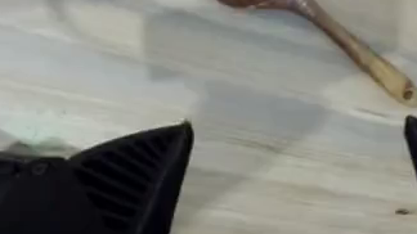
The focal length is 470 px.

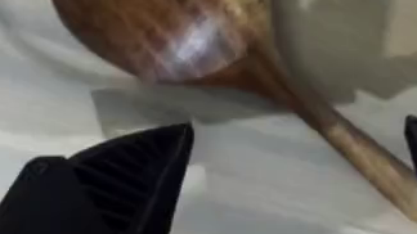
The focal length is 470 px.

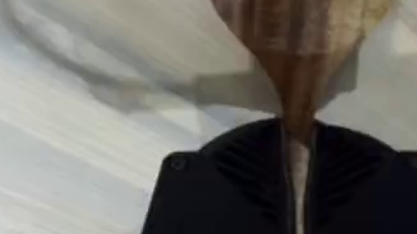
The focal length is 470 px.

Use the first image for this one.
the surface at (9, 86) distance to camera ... 0.346 metres.
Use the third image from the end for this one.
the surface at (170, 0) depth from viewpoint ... 0.327 metres.
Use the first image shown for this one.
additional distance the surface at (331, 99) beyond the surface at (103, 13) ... 0.054 metres.
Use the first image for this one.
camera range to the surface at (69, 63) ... 0.342 metres.
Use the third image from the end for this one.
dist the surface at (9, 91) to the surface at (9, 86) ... 0.004 metres.
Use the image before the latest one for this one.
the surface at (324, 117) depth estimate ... 0.207 metres.
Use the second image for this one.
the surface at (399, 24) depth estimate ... 0.187 metres.
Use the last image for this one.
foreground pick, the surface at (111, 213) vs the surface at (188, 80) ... The surface at (188, 80).
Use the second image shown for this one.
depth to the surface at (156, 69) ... 0.184 metres.
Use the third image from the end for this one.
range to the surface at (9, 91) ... 0.348 metres.
